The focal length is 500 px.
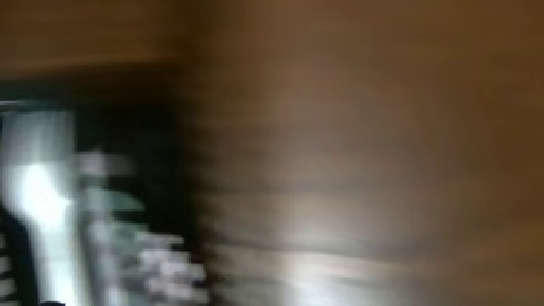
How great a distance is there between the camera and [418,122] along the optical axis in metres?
0.202

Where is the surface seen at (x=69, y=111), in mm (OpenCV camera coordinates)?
(-95, -19, 243)

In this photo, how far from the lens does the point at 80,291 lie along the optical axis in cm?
26.9

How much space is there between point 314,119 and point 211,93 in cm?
4.7

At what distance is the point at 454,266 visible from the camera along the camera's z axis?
0.213m

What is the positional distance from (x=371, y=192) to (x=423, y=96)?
0.155 ft

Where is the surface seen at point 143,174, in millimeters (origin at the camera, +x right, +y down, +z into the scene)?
(-60, 10, 242)

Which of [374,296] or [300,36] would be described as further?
[374,296]

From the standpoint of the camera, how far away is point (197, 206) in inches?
9.42

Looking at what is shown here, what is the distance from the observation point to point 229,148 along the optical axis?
22.7 cm

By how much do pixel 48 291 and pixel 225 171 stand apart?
5.01 inches

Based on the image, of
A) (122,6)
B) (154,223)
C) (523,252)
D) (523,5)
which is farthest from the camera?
(154,223)

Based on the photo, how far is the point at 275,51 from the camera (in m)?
0.210

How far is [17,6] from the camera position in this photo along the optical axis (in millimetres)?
238

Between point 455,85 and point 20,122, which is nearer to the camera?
point 455,85

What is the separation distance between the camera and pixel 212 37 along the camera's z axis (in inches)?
8.52

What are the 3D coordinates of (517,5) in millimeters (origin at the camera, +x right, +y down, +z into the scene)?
(92, -55, 181)

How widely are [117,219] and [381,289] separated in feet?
0.436

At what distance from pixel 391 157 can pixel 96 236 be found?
15.3cm

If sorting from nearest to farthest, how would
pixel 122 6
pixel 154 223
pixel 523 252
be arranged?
1. pixel 523 252
2. pixel 122 6
3. pixel 154 223

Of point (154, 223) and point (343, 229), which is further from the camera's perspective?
point (154, 223)

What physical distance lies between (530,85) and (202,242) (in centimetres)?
16.1

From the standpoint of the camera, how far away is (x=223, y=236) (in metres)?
0.239
